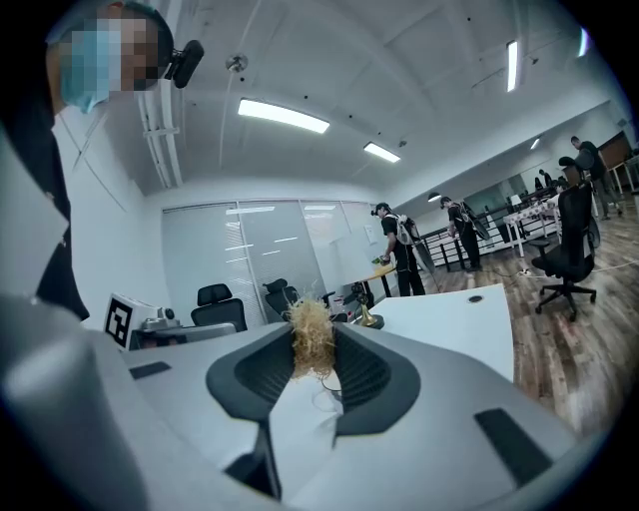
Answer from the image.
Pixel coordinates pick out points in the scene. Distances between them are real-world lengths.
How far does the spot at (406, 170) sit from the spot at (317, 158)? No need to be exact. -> About 2.8 metres apart.
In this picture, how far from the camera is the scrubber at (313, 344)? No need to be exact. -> 0.1 metres or so.
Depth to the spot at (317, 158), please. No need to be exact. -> 3.2 metres from the camera.
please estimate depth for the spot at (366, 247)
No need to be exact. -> About 3.3 metres from the camera.
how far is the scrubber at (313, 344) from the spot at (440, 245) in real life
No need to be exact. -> Around 4.2 metres, point to point.
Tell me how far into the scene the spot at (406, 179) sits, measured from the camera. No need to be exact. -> About 3.9 metres.
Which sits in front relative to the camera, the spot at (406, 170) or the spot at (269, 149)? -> The spot at (269, 149) is closer.
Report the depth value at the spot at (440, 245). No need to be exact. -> About 3.0 metres from the camera.
